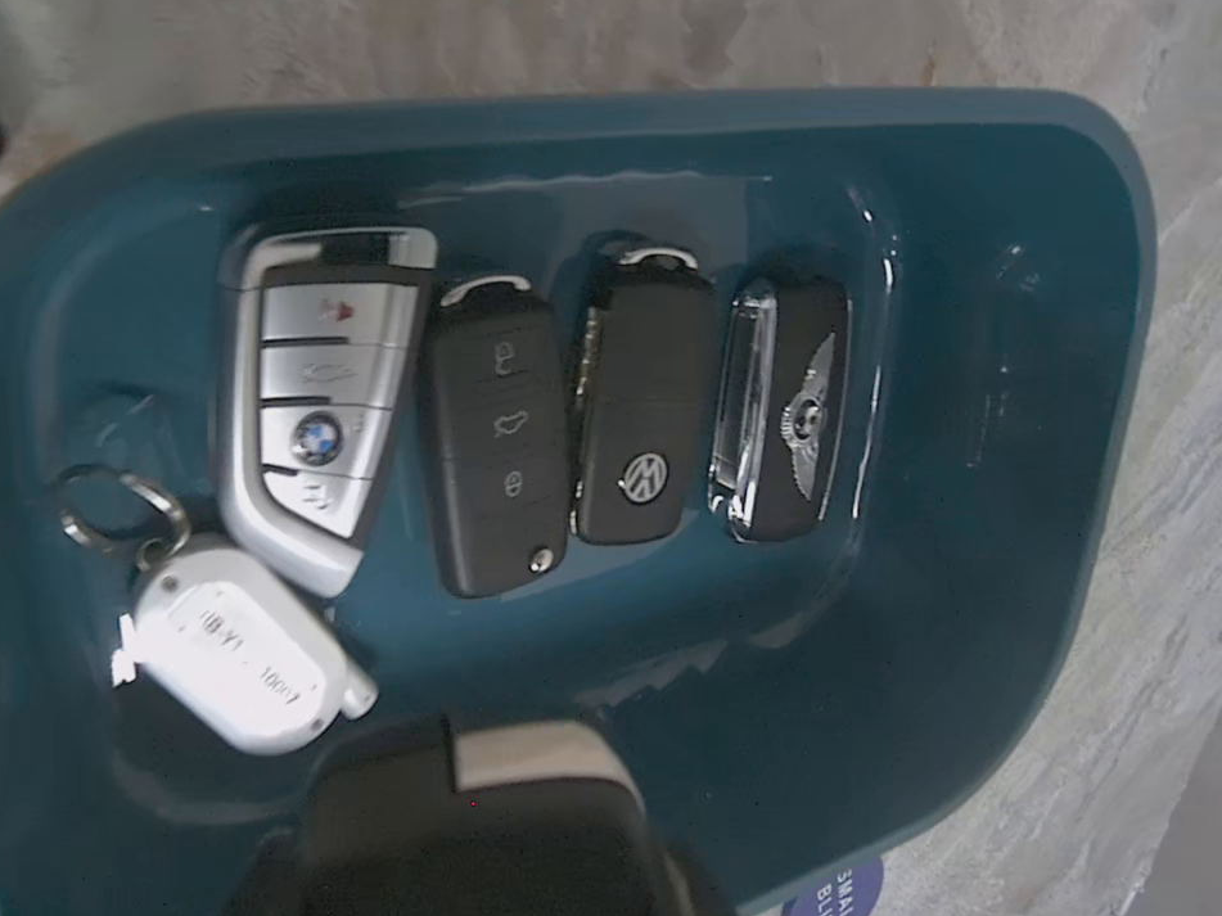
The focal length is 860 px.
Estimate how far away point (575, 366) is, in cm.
19.4
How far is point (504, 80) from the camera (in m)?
0.18
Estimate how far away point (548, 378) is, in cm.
18.4
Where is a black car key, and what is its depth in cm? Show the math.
Position in the image: (492, 388)
Opposite edges: (485, 277), (509, 588)
Span in pixels = √((509 - 485)² + (588 - 277)²) = 312 px
Physical span ≈ 6.6 cm
Distance from the camera = focal length · physical span / span in pixels = 860 · 6.6 / 312 = 18.2 cm
